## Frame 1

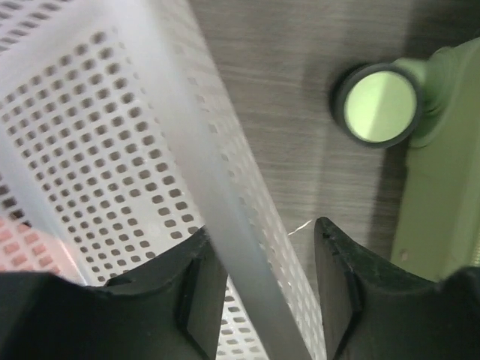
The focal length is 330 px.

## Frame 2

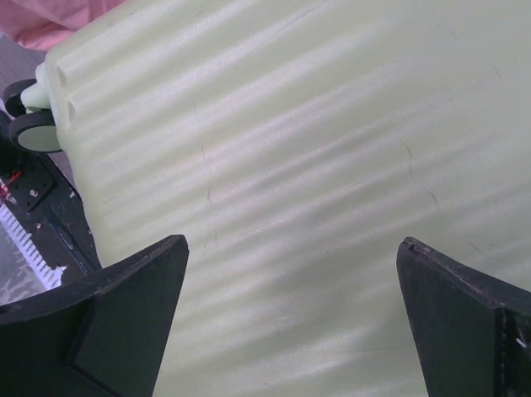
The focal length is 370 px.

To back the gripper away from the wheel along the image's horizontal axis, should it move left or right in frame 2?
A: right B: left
A

